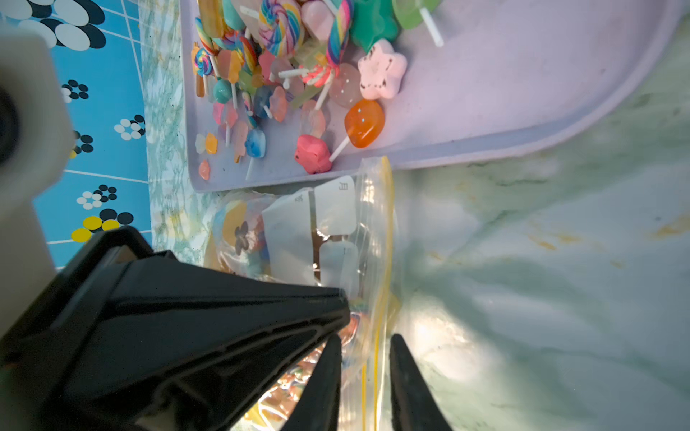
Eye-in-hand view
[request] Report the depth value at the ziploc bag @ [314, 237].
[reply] The depth of the ziploc bag @ [314, 237] is 4.8 in.
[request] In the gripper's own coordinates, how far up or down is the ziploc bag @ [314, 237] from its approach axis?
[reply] For the arm to point straight at the ziploc bag @ [314, 237], its up/down shift in the tool frame is 0.9 in up.
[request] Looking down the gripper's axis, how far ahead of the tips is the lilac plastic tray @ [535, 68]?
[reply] The fingertips would come level with the lilac plastic tray @ [535, 68] after a forward move of 1.3 in.
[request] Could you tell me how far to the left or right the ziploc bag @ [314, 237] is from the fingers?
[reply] Seen from the wrist camera, the ziploc bag @ [314, 237] is offset from the fingertips by 0.9 in left.
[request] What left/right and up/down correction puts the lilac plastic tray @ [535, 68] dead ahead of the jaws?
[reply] In the plane at right angles to the fingers, the tool must move to align with the lilac plastic tray @ [535, 68] by 2.4 in right and 3.6 in up.
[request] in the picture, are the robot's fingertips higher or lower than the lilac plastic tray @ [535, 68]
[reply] In the picture, the robot's fingertips appear lower than the lilac plastic tray @ [535, 68].
